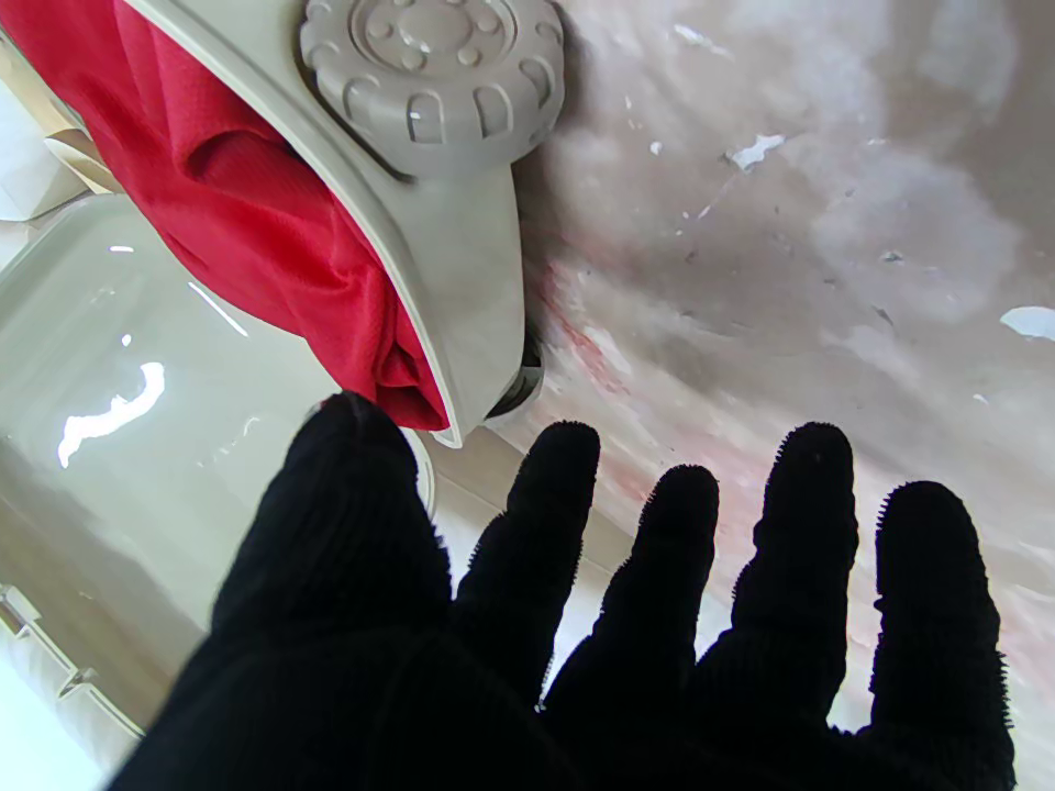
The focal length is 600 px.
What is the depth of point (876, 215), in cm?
12.6
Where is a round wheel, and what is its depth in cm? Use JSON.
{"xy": [435, 76], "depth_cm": 12.6}
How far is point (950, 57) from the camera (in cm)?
9.7
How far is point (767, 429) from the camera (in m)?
0.208
